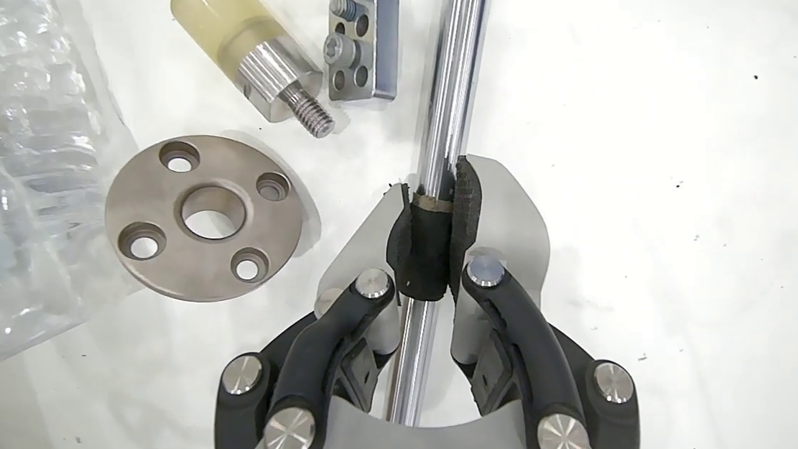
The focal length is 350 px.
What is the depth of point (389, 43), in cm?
10.7
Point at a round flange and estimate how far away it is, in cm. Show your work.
Location: (179, 182)
Edges: (204, 136), (204, 301)
Size in pixels = 301 - 136 = 165 px
Real size ≈ 5.6 cm
Distance = focal length · real size / size in pixels = 350 · 5.6 / 165 = 11.9 cm
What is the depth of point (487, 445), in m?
0.062
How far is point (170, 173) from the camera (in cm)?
11.5
